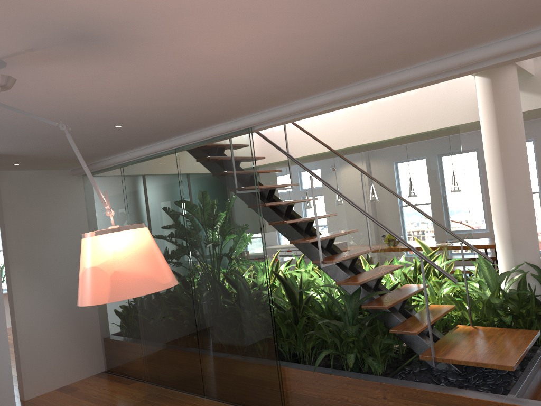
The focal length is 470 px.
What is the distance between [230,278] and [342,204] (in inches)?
100

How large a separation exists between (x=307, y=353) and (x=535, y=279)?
1975 millimetres

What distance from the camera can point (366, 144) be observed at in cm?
571

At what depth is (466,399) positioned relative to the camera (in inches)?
110

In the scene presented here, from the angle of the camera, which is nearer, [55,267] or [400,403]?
[400,403]

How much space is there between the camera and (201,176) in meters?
4.07

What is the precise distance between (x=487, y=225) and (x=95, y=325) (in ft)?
24.7

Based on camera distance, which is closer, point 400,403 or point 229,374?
point 400,403

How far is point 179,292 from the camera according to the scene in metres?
4.38

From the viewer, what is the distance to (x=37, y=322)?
491cm

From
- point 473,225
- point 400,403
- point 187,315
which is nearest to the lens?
point 400,403

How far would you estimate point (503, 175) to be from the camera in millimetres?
3895

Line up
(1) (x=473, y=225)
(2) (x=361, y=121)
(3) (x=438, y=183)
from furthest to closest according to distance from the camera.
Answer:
(1) (x=473, y=225) > (2) (x=361, y=121) > (3) (x=438, y=183)

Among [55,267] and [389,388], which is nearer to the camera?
[389,388]

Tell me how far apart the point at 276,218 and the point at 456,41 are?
227cm

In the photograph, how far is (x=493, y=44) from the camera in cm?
242

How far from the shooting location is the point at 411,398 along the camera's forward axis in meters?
3.02

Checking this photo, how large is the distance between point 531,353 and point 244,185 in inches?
99.1

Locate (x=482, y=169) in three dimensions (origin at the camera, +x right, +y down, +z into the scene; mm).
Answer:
(4185, -653, 9266)

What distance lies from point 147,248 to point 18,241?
389cm

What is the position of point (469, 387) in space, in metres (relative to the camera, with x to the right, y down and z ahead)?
(1.25, 1.16, 2.94)

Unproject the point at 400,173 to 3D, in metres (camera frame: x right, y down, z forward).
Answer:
(1.53, -0.34, 5.51)

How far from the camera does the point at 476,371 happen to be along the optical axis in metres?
3.22
